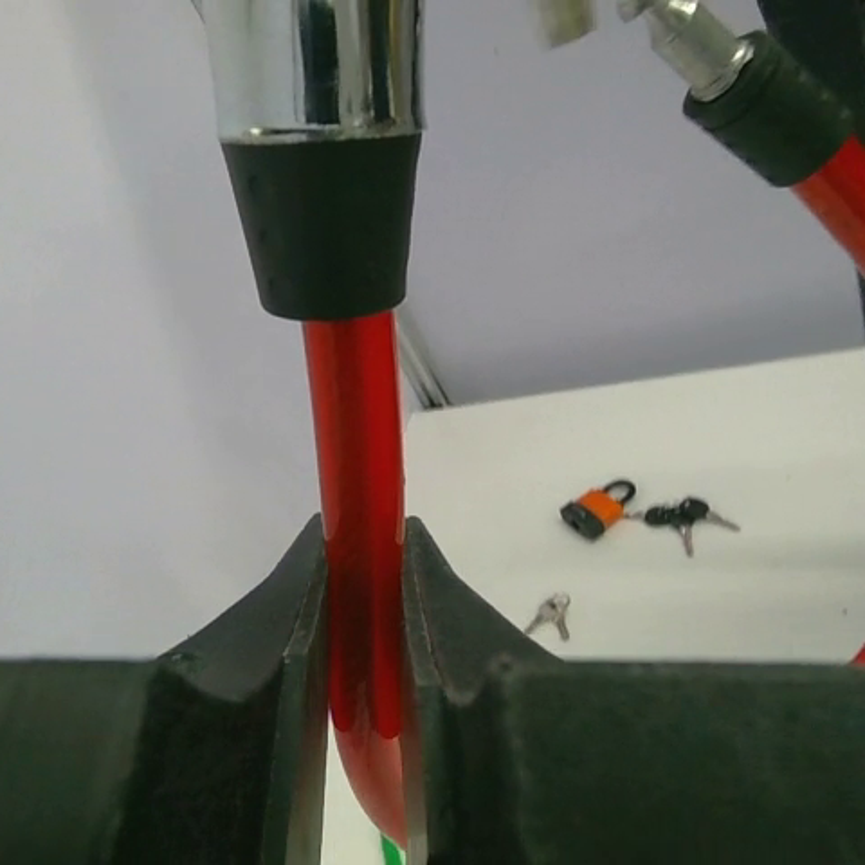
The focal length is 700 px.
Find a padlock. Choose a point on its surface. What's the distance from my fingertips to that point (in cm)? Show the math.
Where the fingertips would meet: pixel (365, 529), depth ≈ 14.9 cm
Padlock: pixel (597, 509), depth ≈ 66.8 cm
Forward = object depth - fingertip depth = 66.8 - 14.9 = 51.9 cm
Right of the fingertips ≈ 20.8 cm
Down from the fingertips ≈ 4.5 cm
Distance = √(forward² + right² + down²) = √(51.9² + 20.8² + 4.5²) = 56.1 cm
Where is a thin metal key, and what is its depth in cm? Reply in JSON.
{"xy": [552, 611], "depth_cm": 62.4}
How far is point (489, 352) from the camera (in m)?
0.93
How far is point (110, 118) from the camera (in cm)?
61.6
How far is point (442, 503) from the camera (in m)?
0.81
